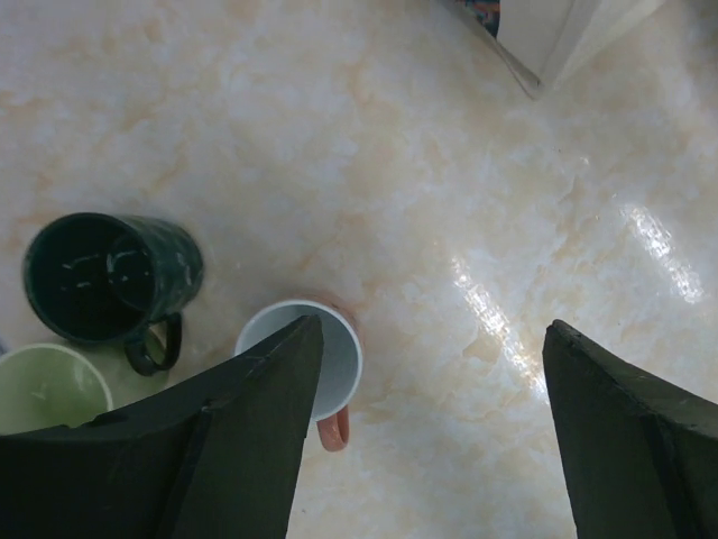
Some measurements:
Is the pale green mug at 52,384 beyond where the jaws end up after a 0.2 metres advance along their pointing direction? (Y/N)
N.
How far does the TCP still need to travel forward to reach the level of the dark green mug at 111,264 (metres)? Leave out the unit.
0.173
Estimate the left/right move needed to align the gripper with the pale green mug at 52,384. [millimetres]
left by 288
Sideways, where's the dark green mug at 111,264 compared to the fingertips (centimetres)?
left by 25.8
